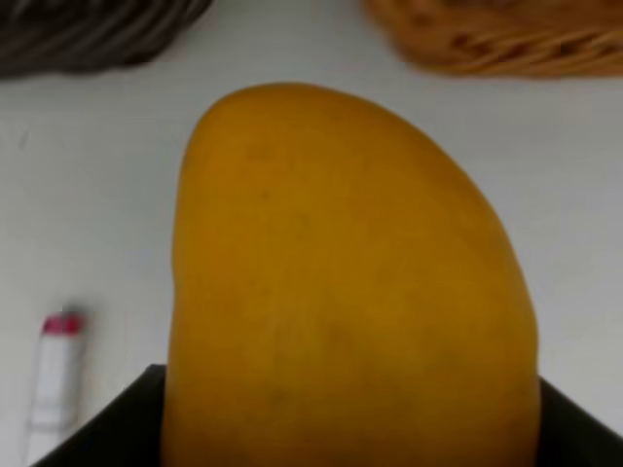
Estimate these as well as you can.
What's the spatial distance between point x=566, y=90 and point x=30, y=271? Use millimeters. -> That's roughly 214 mm.
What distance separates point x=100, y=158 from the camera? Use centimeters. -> It's roughly 22.4 cm from the lens.
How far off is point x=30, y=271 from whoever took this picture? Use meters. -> Its depth is about 0.227 m.
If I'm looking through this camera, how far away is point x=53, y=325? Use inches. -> Roughly 8.7 in from the viewpoint.
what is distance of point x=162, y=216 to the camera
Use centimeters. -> That's 22.6 cm.
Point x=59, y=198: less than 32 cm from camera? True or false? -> true
